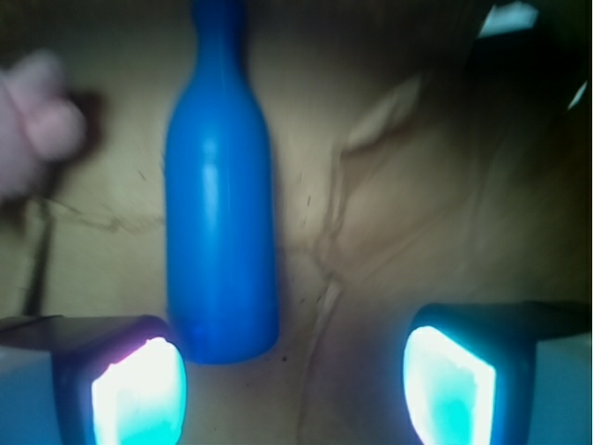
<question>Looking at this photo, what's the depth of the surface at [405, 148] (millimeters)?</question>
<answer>99mm</answer>
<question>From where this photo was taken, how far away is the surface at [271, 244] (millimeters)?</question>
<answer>87mm</answer>
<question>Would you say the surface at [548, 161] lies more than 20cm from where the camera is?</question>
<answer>No</answer>
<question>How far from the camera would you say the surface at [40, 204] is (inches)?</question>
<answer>4.0in</answer>
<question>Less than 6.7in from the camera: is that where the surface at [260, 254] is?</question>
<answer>Yes</answer>
